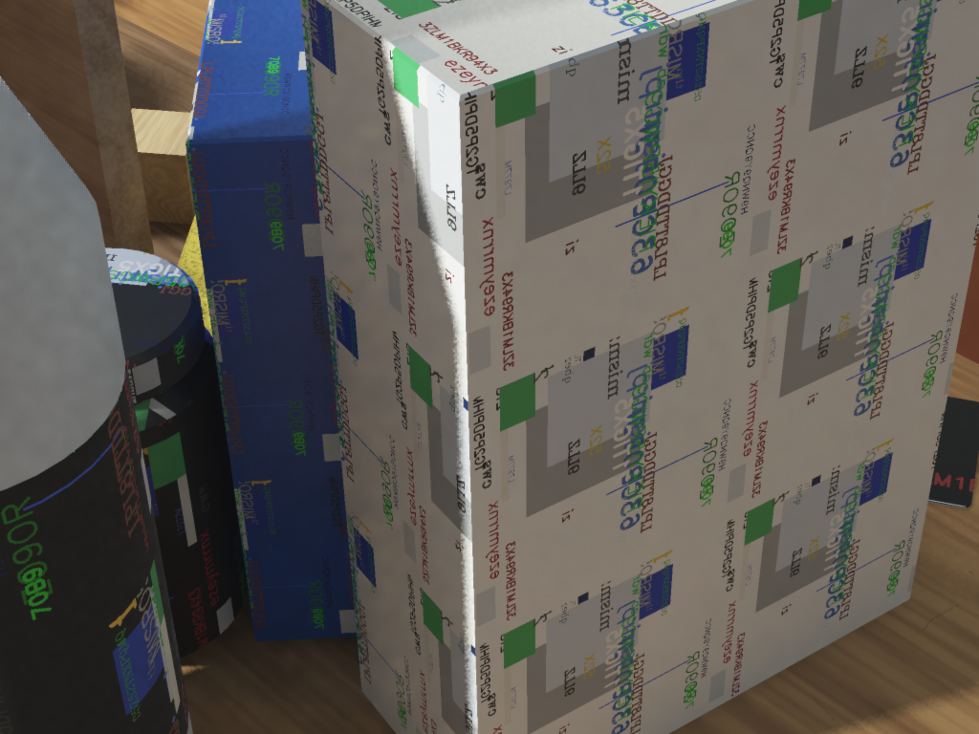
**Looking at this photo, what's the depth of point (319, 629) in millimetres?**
509

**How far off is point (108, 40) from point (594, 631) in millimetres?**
253

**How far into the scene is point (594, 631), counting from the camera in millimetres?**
439

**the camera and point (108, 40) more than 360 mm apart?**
Yes

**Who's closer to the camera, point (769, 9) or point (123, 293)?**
point (769, 9)

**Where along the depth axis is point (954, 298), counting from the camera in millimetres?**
453

